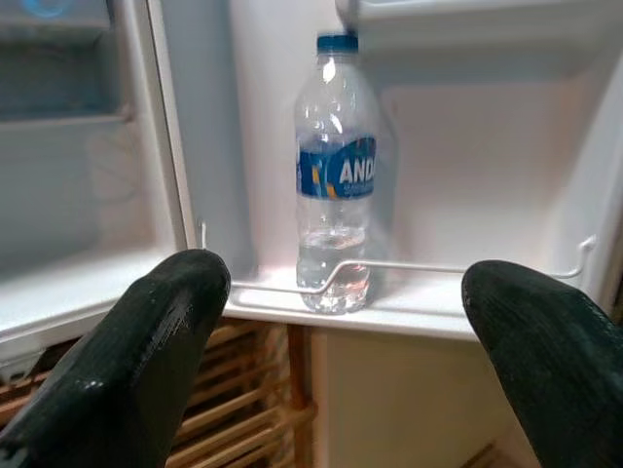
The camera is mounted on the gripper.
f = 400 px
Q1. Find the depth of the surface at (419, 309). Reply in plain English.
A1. The z-distance from the camera to the surface at (419, 309) is 33.4 centimetres.

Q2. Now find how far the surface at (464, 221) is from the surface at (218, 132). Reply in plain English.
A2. The estimated distance from the surface at (464, 221) to the surface at (218, 132) is 22.1 centimetres.

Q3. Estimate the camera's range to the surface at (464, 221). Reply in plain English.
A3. The camera is separated from the surface at (464, 221) by 32.9 centimetres.

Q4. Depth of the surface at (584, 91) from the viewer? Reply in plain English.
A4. The distance between the lens and the surface at (584, 91) is 27.4 centimetres.

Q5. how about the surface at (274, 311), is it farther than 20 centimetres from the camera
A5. yes

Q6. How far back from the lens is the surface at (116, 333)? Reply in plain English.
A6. The surface at (116, 333) lies at roughly 6.2 centimetres from the camera.

